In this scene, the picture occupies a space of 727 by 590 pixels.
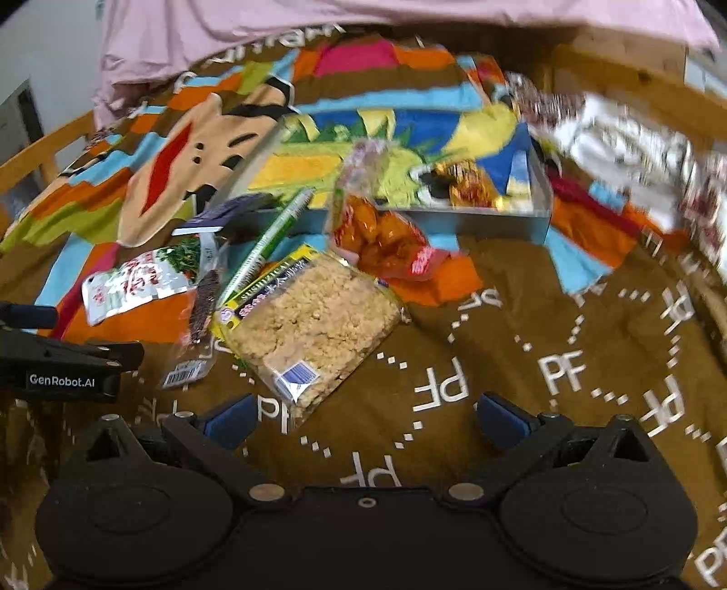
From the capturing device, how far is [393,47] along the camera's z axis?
0.480 meters

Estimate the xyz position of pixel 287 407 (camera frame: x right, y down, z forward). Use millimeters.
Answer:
(-47, 55, 188)

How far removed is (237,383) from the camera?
0.200 metres

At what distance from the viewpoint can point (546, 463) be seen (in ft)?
0.219

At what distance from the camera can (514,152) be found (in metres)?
0.347

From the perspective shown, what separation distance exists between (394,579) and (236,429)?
0.084m

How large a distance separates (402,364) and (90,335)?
10.90 inches

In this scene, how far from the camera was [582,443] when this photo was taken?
0.073 metres

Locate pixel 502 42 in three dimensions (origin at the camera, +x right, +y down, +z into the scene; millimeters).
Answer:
(350, -705, 622)

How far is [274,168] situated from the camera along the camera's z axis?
41.8cm

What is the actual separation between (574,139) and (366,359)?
14.65 inches

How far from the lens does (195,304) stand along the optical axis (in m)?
0.240

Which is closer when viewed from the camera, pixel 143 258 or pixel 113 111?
pixel 143 258

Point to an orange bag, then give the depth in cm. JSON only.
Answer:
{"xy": [386, 238], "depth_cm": 26.1}

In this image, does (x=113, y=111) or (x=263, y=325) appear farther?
(x=113, y=111)

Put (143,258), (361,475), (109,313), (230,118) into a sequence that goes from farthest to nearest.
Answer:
(230,118), (143,258), (109,313), (361,475)

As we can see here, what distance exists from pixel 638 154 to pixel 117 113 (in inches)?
42.15

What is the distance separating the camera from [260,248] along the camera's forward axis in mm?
261
